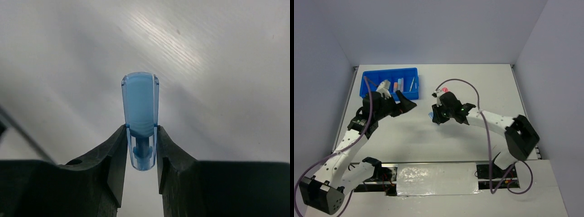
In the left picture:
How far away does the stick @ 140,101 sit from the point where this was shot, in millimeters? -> 123mm
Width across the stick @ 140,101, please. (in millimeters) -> 24mm
